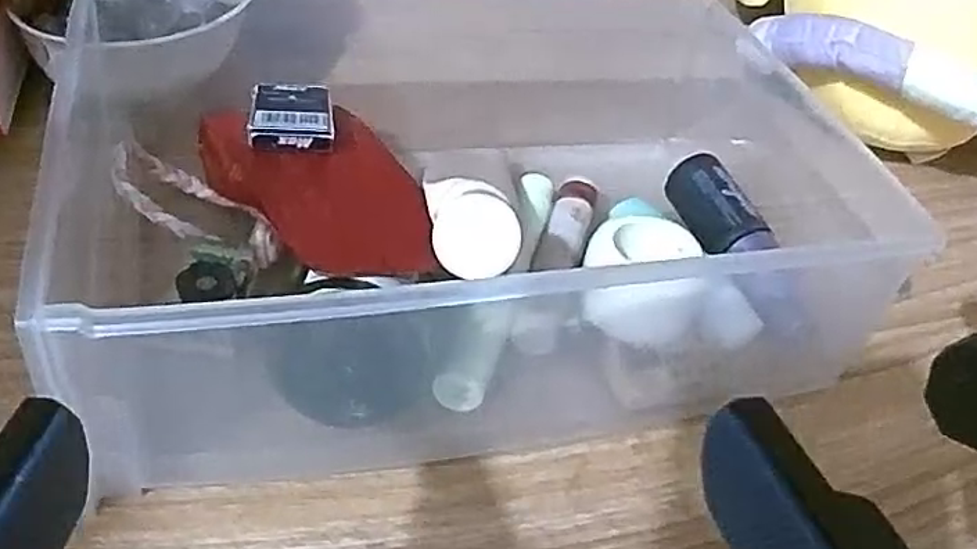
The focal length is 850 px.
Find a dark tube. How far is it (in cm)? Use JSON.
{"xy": [724, 205], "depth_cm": 30.4}
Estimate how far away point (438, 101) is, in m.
0.343
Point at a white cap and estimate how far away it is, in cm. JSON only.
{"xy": [474, 233], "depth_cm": 20.4}
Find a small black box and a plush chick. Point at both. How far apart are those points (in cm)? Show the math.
Small black box: at (294, 118), depth ≈ 28.3 cm
Plush chick: at (931, 18), depth ≈ 32.7 cm
Offset across the image ≈ 28.4 cm
Depth offset = 32.7 − 28.3 = 4.4 cm
Distance = √(offset across the image² + depth offset²) = √(28.4² + 4.4²) = 28.7 cm
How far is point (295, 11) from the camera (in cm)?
30.4
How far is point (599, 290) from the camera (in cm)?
19.4
